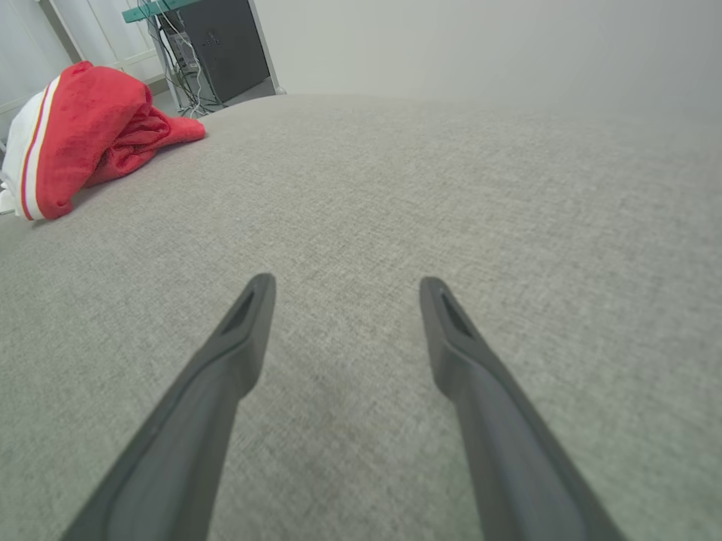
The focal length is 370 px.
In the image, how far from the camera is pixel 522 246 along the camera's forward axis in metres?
0.142

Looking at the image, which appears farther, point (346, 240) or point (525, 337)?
point (346, 240)

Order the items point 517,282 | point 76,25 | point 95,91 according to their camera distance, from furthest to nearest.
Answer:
point 76,25, point 95,91, point 517,282

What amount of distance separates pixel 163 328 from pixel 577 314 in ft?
0.494

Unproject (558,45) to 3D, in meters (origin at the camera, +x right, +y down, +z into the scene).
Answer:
(0.262, -0.300, 0.479)

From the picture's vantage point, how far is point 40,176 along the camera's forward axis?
0.846ft

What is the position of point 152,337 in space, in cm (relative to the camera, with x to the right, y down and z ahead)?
(-8.3, 2.7, 14.4)

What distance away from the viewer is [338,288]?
143mm

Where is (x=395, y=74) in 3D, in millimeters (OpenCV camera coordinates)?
(66, -369, 684)

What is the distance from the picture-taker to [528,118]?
250 millimetres

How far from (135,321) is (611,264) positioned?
0.186m

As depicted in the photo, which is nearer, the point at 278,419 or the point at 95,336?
the point at 278,419

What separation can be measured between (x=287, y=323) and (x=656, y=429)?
0.359 feet

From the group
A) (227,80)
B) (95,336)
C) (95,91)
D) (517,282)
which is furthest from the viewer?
(227,80)

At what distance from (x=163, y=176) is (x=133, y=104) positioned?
68 mm

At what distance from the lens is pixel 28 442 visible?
4.78 inches

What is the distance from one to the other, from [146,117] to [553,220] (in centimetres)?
33.1

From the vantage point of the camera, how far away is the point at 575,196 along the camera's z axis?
16.0 cm

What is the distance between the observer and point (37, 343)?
16.0 centimetres

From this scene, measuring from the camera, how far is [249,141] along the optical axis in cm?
31.1

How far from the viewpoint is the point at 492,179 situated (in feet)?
0.604

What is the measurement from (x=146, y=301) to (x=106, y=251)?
72 mm

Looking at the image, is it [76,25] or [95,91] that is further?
[76,25]
